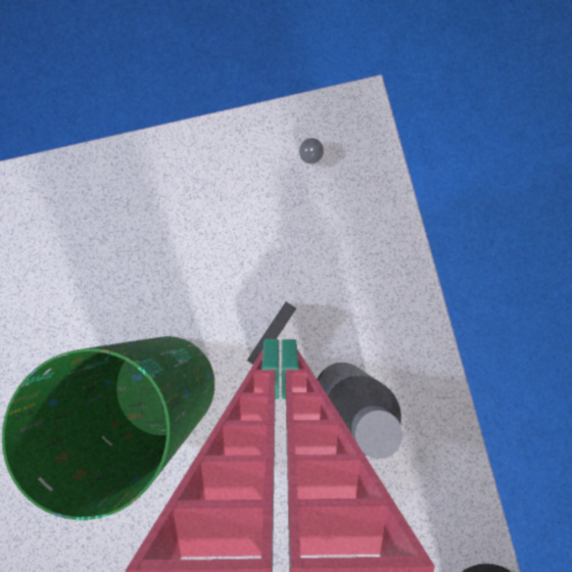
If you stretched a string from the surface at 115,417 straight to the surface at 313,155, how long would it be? 0.319 meters
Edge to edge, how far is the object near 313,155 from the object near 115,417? 0.219 meters
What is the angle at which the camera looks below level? 85 degrees
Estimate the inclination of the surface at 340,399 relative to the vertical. 28 degrees
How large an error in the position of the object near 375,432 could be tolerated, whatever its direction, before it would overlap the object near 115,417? 0.100 meters
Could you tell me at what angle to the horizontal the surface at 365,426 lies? 1 degree
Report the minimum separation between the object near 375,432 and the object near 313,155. 0.206 meters
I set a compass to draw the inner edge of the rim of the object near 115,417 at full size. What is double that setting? 0.096 meters
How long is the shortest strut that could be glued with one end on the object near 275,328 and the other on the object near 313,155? 0.146 meters
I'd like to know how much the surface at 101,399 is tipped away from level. 90 degrees
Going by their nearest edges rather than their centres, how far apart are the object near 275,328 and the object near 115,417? 0.040 meters
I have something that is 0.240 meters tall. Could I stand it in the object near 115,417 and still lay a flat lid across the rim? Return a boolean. false
